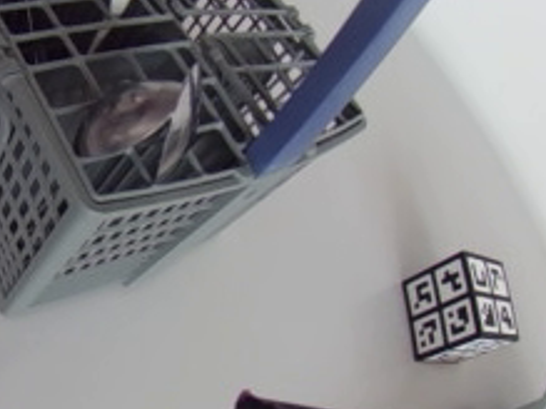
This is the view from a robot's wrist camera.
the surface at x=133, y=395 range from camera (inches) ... 9.9
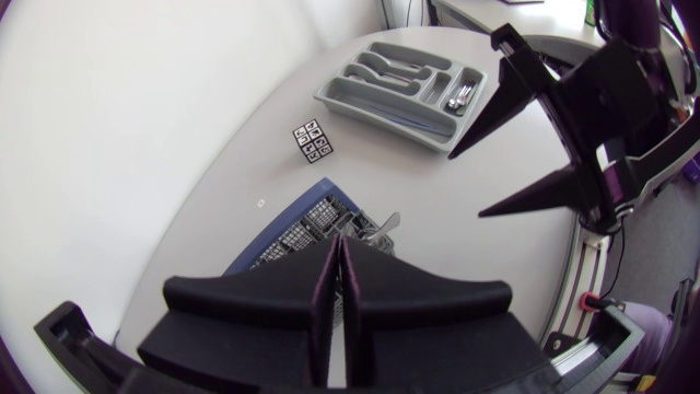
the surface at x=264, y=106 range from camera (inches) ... 29.6
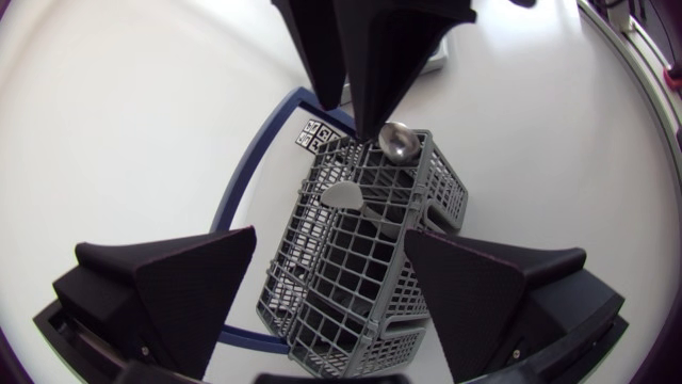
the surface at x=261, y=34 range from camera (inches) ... 33.1
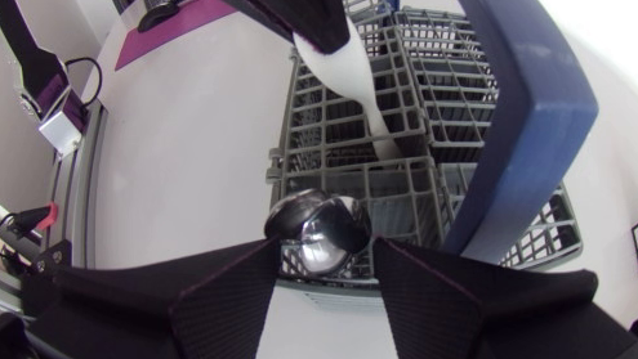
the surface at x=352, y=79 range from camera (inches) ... 3.8
